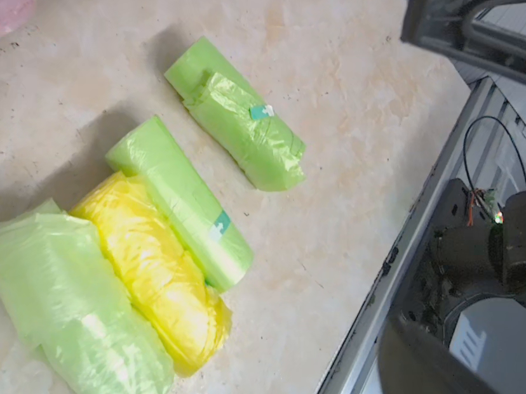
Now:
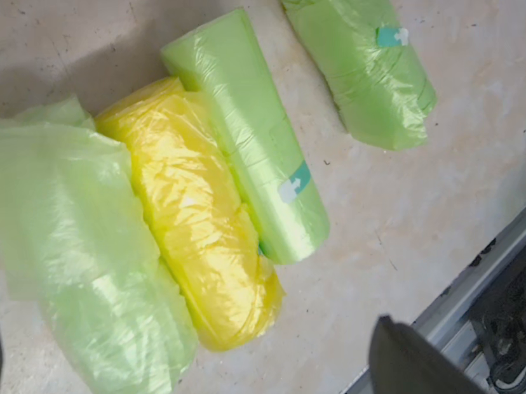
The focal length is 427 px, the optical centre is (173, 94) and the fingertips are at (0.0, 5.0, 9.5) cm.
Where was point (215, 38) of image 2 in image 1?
[141, 138]
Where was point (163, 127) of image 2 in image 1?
[116, 204]
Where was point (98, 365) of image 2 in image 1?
[99, 389]
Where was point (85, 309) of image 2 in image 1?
[83, 347]
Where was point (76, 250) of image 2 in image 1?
[71, 296]
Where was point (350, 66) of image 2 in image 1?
[240, 138]
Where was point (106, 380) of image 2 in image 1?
out of view
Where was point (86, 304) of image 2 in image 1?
[84, 341]
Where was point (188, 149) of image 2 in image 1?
[137, 216]
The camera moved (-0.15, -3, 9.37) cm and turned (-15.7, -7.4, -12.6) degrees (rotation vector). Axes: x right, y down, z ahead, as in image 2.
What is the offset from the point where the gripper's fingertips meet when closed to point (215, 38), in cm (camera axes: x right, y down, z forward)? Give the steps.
In image 1: (141, 138)
Lens distortion: small, but non-square pixels can throw off triangulation
Depth: about 21.5 cm
Right of the camera = (x - centre x) * depth / focal length = (215 - 173) * 21.5 / 427 = 2.1 cm
Down from the camera = (y - centre y) * depth / focal length = (38 - 94) * 21.5 / 427 = -2.8 cm
From the fingertips = (right, down, depth) - fingertips = (2.1, -2.8, 21.5) - (0.0, 5.0, 9.5) = (2.1, -7.8, 12.0) cm
Between the fingers? no
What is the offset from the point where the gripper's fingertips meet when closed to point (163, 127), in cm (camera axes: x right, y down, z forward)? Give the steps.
In image 1: (116, 204)
Lens distortion: small, but non-square pixels can throw off triangulation
Depth: about 19.6 cm
Right of the camera = (x - centre x) * depth / focal length = (163 - 173) * 19.6 / 427 = -0.5 cm
Down from the camera = (y - centre y) * depth / focal length = (127 - 94) * 19.6 / 427 = 1.5 cm
From the fingertips = (right, down, depth) - fingertips = (-0.5, 1.5, 19.6) - (0.0, 5.0, 9.5) = (-0.5, -3.5, 10.1) cm
Between the fingers? no
